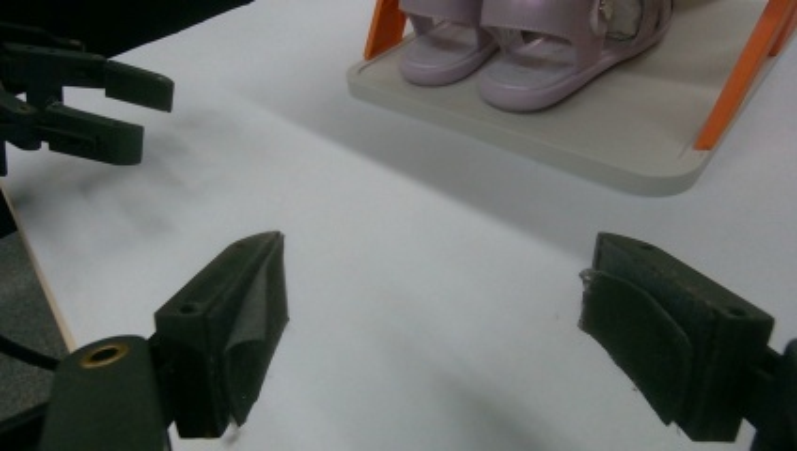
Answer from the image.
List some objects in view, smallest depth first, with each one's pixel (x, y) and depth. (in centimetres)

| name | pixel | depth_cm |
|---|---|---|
| pink sandal | [551, 49] | 25.2 |
| pink sandal | [450, 44] | 29.1 |

